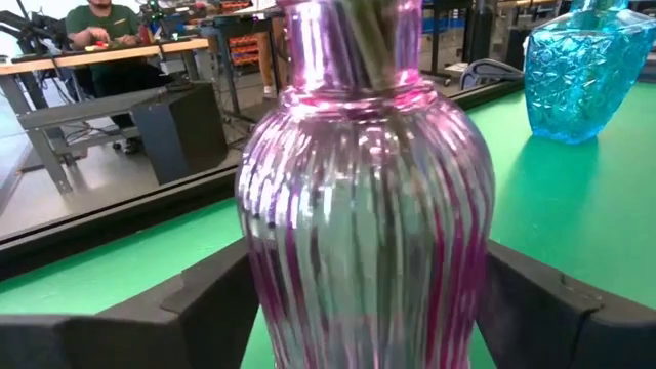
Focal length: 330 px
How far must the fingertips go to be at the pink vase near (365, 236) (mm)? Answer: The pink vase near (365, 236) is 42 mm away.
